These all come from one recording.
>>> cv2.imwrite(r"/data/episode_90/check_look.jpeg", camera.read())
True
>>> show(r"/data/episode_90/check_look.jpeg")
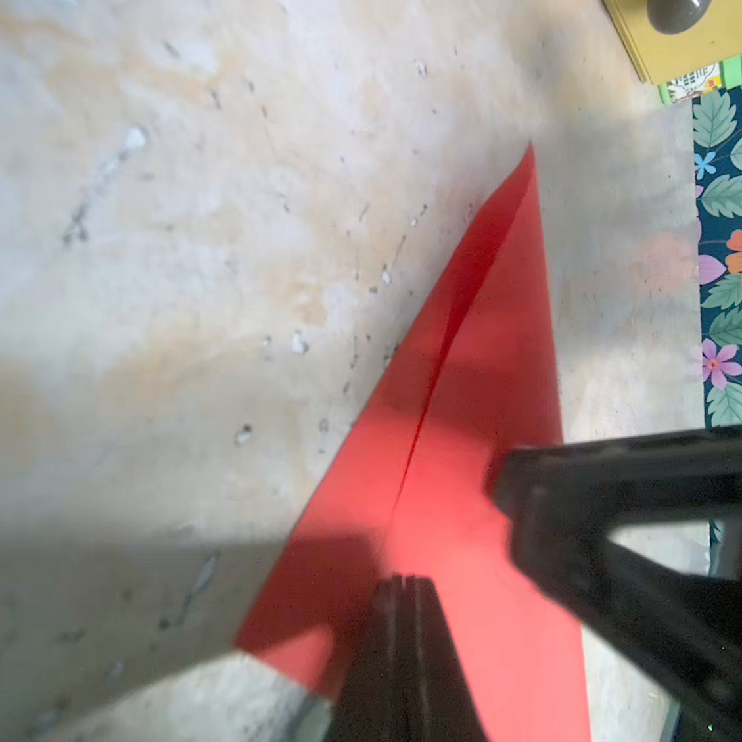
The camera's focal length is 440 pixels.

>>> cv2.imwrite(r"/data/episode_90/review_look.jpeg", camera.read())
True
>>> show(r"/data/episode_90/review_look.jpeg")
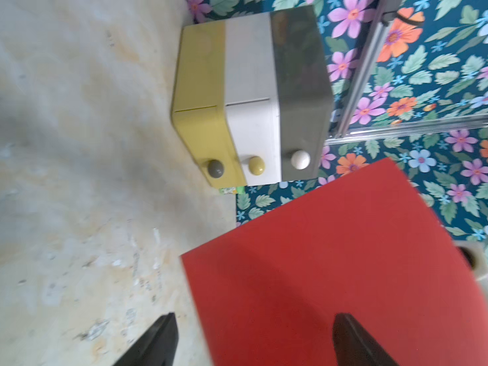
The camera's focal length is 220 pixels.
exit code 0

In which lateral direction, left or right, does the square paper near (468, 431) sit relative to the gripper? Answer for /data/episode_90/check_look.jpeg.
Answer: Right
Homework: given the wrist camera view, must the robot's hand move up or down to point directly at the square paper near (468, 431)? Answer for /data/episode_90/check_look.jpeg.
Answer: Up
